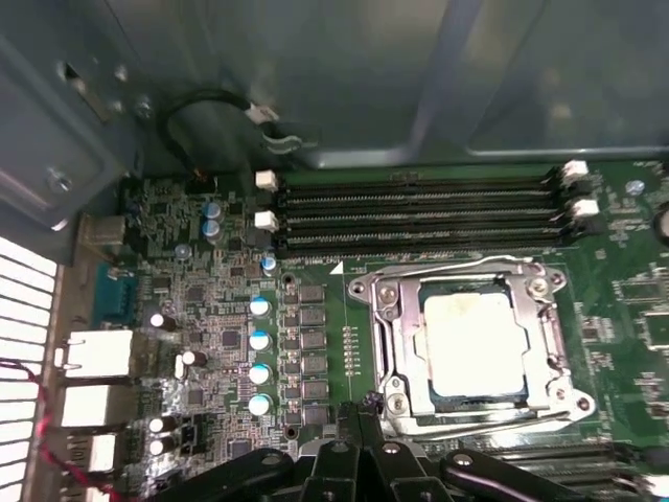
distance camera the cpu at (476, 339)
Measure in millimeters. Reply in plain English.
Approximately 180mm.
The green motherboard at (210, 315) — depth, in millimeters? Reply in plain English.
Looks like 189mm.
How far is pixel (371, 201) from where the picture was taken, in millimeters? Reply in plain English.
Somewhere near 205mm.
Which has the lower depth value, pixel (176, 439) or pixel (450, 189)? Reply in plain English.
Pixel (176, 439) is nearer the lens.
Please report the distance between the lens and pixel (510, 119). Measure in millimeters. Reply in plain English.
Maybe 185mm.
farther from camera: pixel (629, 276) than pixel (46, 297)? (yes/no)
yes
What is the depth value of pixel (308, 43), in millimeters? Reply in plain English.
Around 142mm.
